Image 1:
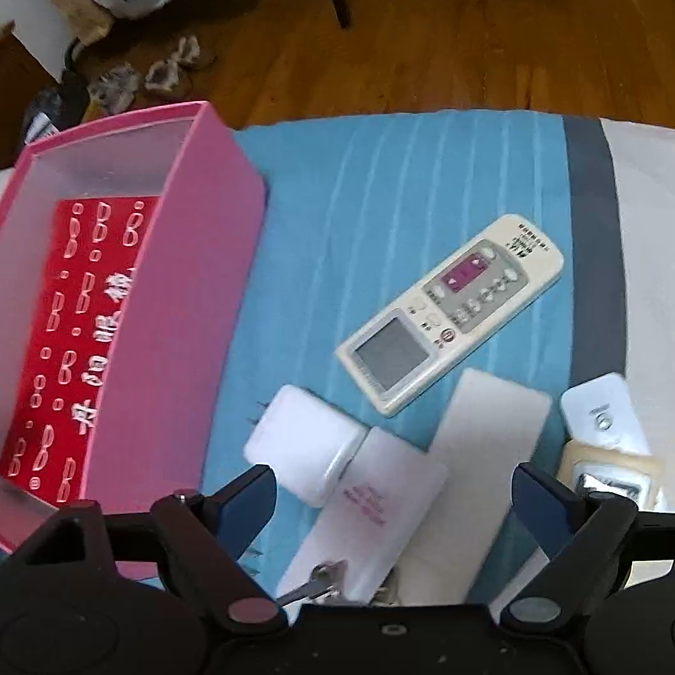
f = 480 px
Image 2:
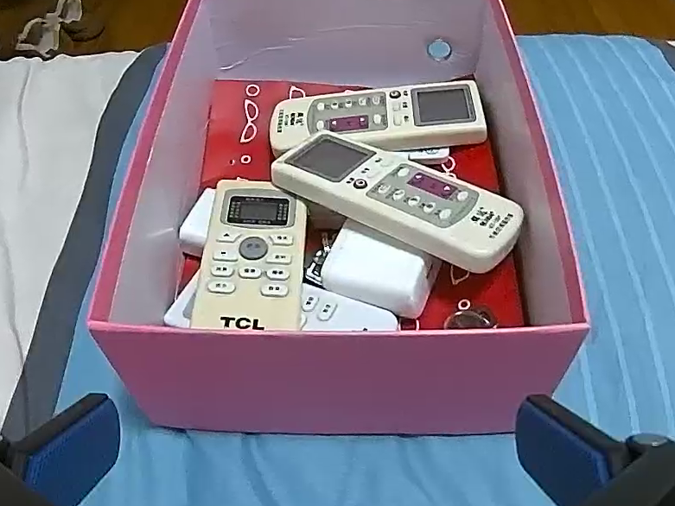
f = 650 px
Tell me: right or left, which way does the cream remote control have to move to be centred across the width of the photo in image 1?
left
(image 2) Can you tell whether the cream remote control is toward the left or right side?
right
